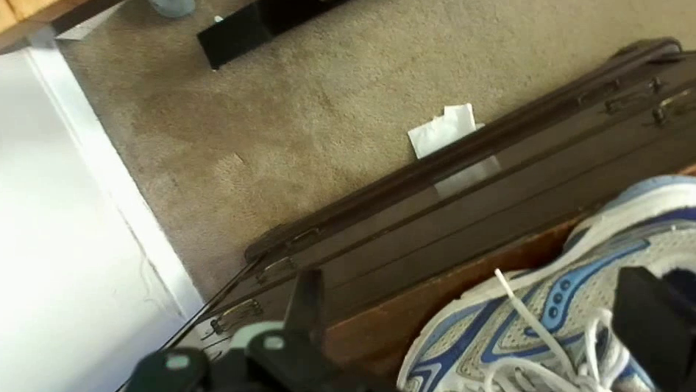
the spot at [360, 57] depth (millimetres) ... 1098
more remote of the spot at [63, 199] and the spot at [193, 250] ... spot at [193, 250]
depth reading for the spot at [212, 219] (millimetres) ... 1248
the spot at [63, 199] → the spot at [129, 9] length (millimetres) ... 416
